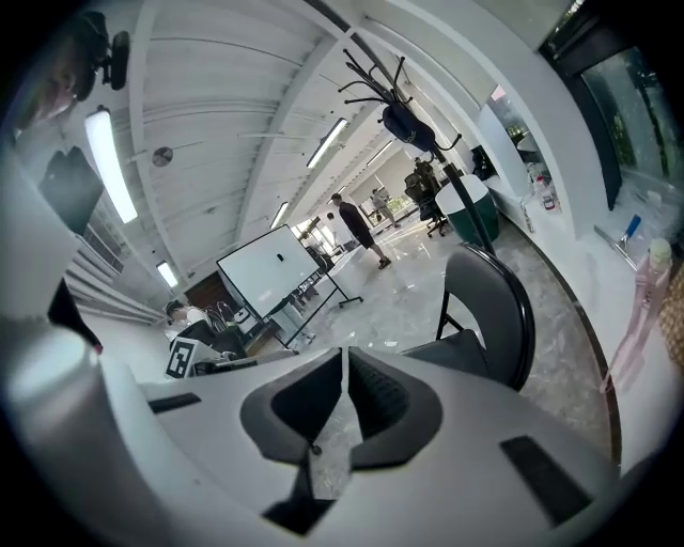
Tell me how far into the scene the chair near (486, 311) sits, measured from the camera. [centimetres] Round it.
27 cm
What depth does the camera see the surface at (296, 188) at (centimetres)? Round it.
426 cm
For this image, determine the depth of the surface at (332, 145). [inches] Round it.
125 in
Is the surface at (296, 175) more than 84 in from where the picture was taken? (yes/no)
yes
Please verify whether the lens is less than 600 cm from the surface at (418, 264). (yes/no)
yes
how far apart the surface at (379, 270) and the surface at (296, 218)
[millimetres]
3421 mm
